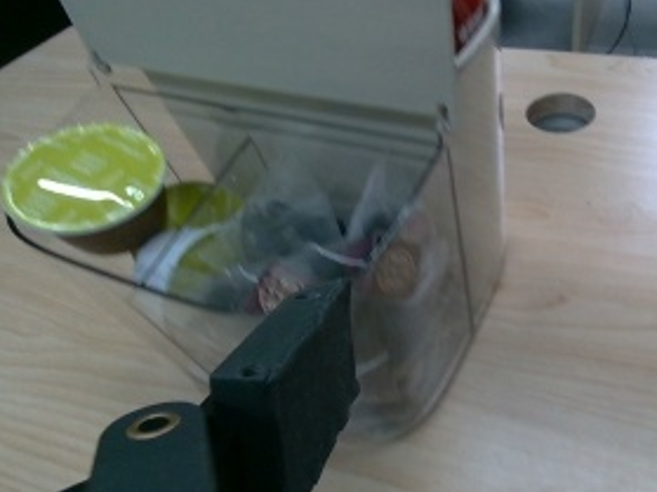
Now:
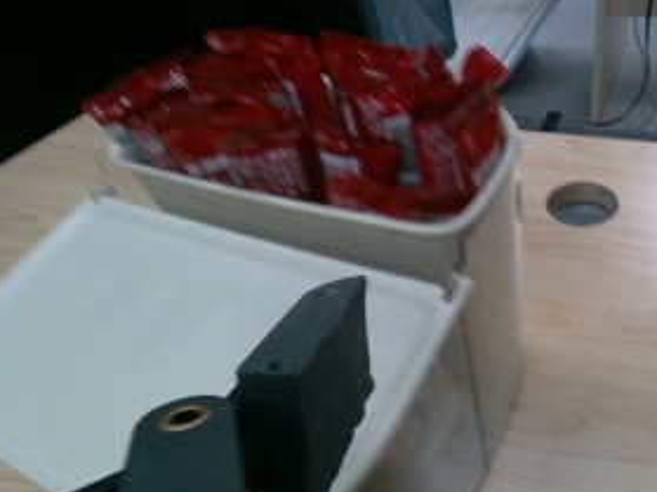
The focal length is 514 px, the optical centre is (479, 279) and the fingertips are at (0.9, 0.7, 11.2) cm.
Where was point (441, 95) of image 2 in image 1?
out of view
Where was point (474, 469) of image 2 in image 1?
[461, 338]
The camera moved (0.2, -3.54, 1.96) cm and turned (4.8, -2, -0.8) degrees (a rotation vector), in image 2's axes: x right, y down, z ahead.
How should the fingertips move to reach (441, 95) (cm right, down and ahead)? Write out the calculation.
Match in image 1: out of view, so can't triangulate
Depth by eye ~ 15.4 cm
Right of the camera = (x - centre x) * depth / focal length = (441 - 479) * 15.4 / 514 = -1.1 cm
Down from the camera = (y - centre y) * depth / focal length = (95 - 279) * 15.4 / 514 = -5.5 cm
Offset = (right, down, depth) - fingertips = (-1.1, -5.5, 15.4) - (0.9, 0.7, 11.2) = (-2.0, -6.2, 4.2) cm
Would the fingertips close on that exact spot? no
